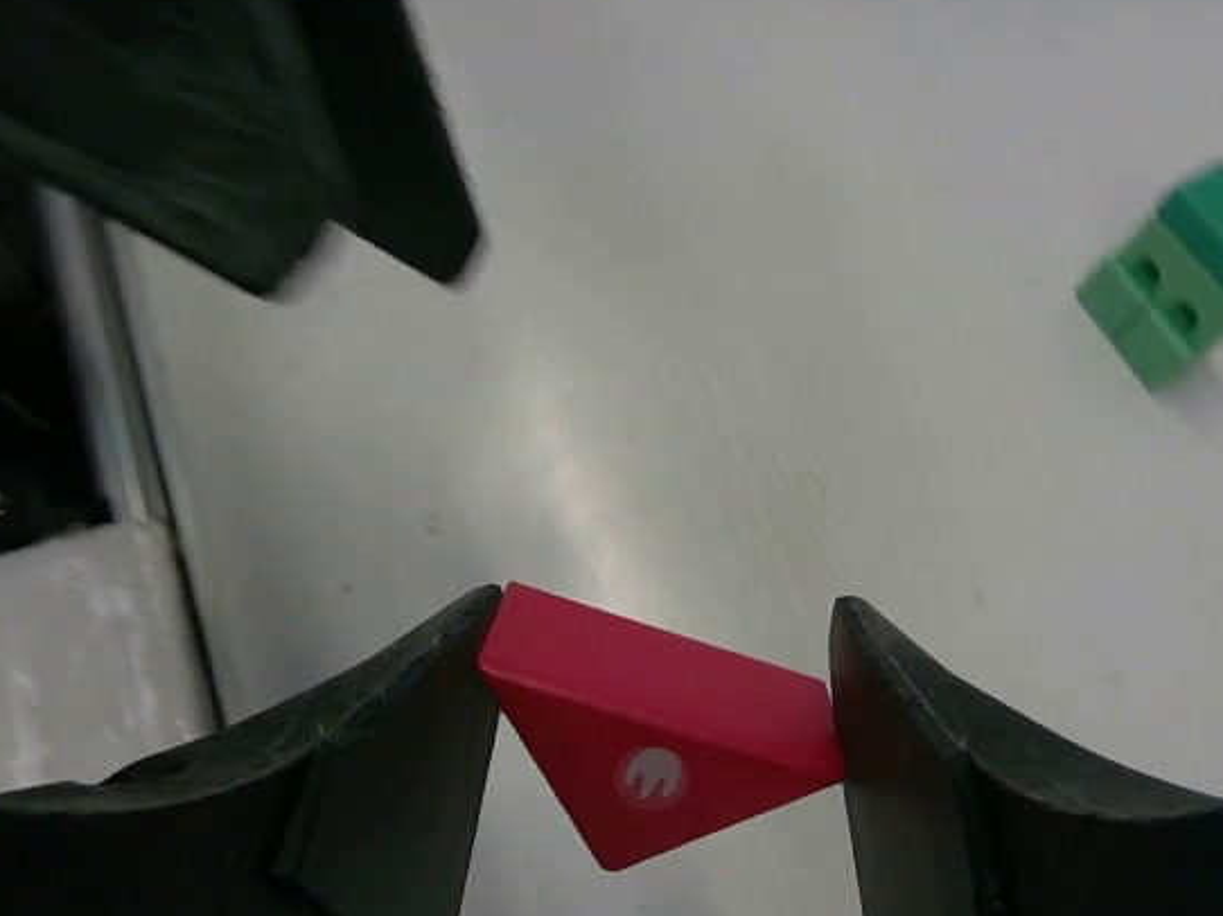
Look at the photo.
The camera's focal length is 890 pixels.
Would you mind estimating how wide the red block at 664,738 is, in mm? 46 millimeters.
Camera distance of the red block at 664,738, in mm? 131 millimeters.
